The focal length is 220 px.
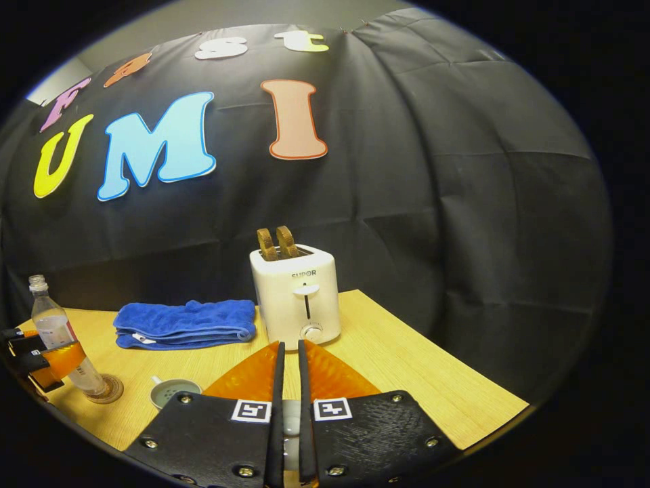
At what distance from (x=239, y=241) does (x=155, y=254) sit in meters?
0.223

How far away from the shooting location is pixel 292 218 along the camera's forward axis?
0.543 metres

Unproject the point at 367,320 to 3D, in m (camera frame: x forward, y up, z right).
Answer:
(0.403, -0.171, 0.089)

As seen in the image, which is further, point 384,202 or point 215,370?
point 384,202

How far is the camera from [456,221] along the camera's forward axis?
442 millimetres

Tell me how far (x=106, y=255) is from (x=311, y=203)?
1.933ft

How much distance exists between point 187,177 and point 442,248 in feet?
2.121

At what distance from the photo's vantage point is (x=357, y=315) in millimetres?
433

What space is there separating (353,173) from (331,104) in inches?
10.64

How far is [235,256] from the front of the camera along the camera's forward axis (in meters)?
0.495

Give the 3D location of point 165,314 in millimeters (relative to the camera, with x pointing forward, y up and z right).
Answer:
(370, -183, -354)

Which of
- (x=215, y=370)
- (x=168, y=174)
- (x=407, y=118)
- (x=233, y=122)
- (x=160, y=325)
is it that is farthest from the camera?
(x=407, y=118)

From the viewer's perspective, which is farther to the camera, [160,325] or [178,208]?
[178,208]

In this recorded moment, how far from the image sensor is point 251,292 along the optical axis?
52.1 centimetres

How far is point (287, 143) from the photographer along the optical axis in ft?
1.683

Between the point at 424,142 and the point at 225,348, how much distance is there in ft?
2.288

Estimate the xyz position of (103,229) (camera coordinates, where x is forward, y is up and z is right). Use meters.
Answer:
(0.339, 0.050, -0.563)

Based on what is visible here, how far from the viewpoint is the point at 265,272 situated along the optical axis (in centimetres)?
29.6

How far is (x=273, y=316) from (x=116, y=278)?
1.569ft

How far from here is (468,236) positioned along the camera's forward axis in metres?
0.416

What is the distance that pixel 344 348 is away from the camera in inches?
12.39

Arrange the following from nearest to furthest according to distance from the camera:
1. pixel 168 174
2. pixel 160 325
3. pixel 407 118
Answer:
pixel 160 325
pixel 168 174
pixel 407 118

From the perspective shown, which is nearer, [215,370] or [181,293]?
[215,370]
